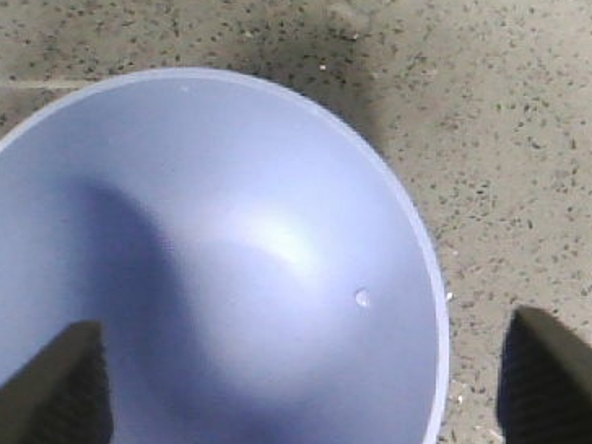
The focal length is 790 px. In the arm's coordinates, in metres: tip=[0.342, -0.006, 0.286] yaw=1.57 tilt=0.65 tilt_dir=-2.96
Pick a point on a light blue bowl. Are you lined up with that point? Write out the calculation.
Light blue bowl: at (197, 210)
Spot straight below the gripper: (373, 377)
Error right in the picture ≈ -0.060 m
Error up in the picture ≈ 0.058 m
Picture right, in the arm's axes = (cos(yaw), sin(yaw)) = (cos(1.57), sin(1.57)) = (0.001, 1.000)
Picture up, in the arm's axes = (-sin(yaw), cos(yaw)) = (-1.000, 0.001)
Move = error right * picture right + error up * picture up = -0.060 * (0.001, 1.000) + 0.058 * (-1.000, 0.001) = (-0.058, -0.060) m
Goal = tip + move = (0.342, -0.006) + (-0.058, -0.060) = (0.284, -0.066) m
Length of the move = sqrt((-0.058)^2 + (-0.060)^2) = 0.083 m
Lined up (within 0.02 m)? 0.083 >= 0.02, so no
